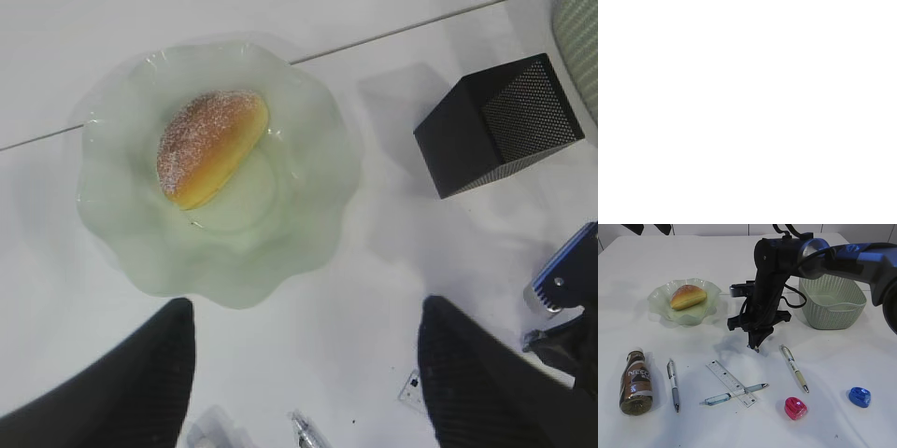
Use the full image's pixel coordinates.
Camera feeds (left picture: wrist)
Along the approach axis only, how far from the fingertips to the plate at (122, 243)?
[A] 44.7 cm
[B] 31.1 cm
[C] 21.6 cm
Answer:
[C] 21.6 cm
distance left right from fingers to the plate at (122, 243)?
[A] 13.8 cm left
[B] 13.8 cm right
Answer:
[A] 13.8 cm left
